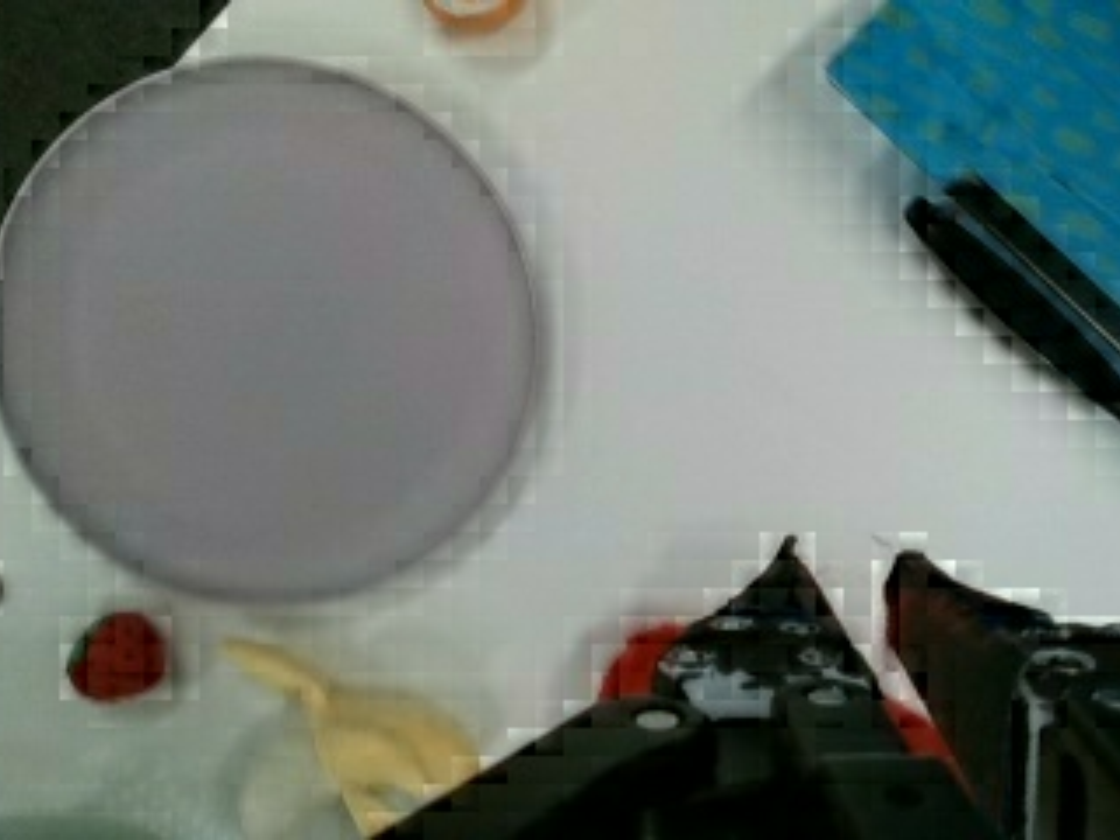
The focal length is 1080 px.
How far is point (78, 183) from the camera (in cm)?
47.6
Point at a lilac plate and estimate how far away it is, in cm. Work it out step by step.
Position in the image: (260, 323)
Edge pixels: (64, 134), (460, 530)
Span in the image = √((460 - 64)² + (530 - 134)²) = 560 px
True span ≈ 24.6 cm
Distance = focal length · true span / span in the image = 1080 · 24.6 / 560 = 47.4 cm
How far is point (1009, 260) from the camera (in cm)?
49.2
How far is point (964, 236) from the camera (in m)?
0.494
